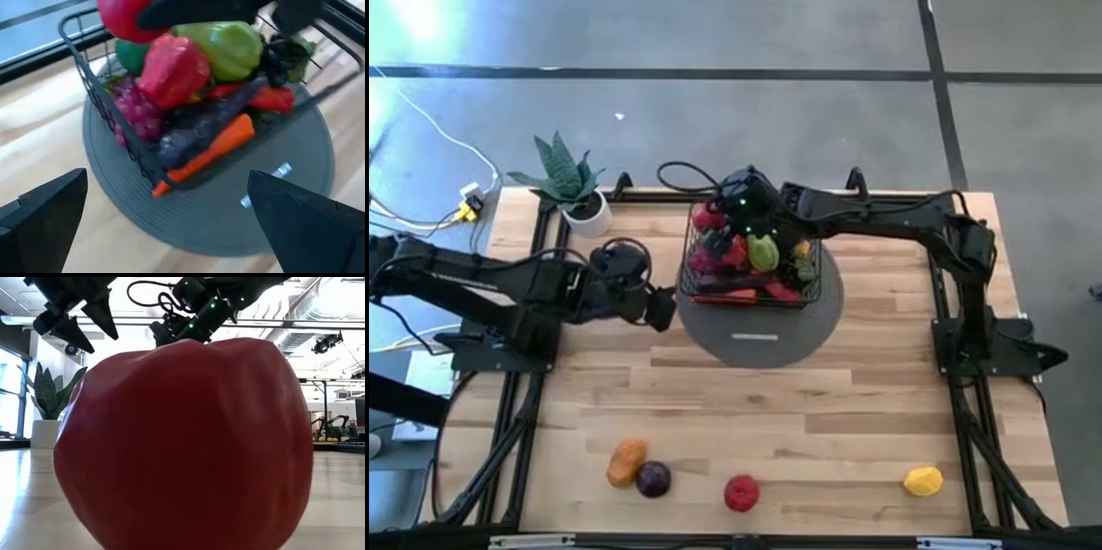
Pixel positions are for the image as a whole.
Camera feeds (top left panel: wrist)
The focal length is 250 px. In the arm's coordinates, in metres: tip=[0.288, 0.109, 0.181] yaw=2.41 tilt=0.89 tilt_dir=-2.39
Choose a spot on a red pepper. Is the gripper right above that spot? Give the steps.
Red pepper: pixel (171, 68)
Where the gripper would land: (141, 242)
Error right in the picture ≈ 0.018 m
Error up in the picture ≈ 0.144 m
Picture right, in the arm's axes = (cos(yaw), sin(yaw)) = (cos(2.41), sin(2.41)) = (-0.744, 0.668)
Picture up, in the arm's axes = (-sin(yaw), cos(yaw)) = (-0.668, -0.744)
Move = error right × picture right + error up × picture up = 0.018 × (-0.744, 0.668) + 0.144 × (-0.668, -0.744) = (-0.110, -0.095) m
New position = tip + move = (0.288, 0.109) + (-0.110, -0.095) = (0.178, 0.014) m
Distance to move = √((-0.110)² + (-0.095)²) = 0.145 m
Lined up (within 0.02 m)? 0.145 ≥ 0.02, so no
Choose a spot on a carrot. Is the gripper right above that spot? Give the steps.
Carrot: pixel (210, 148)
Where the gripper would land: (141, 242)
Error right in the picture ≈ 0.071 m
Error up in the picture ≈ 0.090 m
Picture right, in the arm's axes = (cos(yaw), sin(yaw)) = (cos(2.41), sin(2.41)) = (-0.744, 0.668)
Picture up, in the arm's axes = (-sin(yaw), cos(yaw)) = (-0.668, -0.744)
Move = error right × picture right + error up × picture up = 0.071 × (-0.744, 0.668) + 0.090 × (-0.668, -0.744) = (-0.113, -0.020) m
New position = tip + move = (0.288, 0.109) + (-0.113, -0.020) = (0.175, 0.089) m
Distance to move = √((-0.113)² + (-0.020)²) = 0.115 m
Lined up (within 0.02 m)? 0.115 ≥ 0.02, so no
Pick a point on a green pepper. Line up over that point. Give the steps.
Green pepper: pixel (225, 49)
Where the gripper would land: (141, 242)
Error right in the picture ≈ 0.077 m
Error up in the picture ≈ 0.178 m
Picture right, in the arm's axes = (cos(yaw), sin(yaw)) = (cos(2.41), sin(2.41)) = (-0.744, 0.668)
Picture up, in the arm's axes = (-sin(yaw), cos(yaw)) = (-0.668, -0.744)
Move = error right × picture right + error up × picture up = 0.077 × (-0.744, 0.668) + 0.178 × (-0.668, -0.744) = (-0.176, -0.081) m
New position = tip + move = (0.288, 0.109) + (-0.176, -0.081) = (0.112, 0.028) m
Distance to move = √((-0.176)² + (-0.081)²) = 0.194 m
Lined up to begin with (within 0.02 m)? 0.194 ≥ 0.02, so no
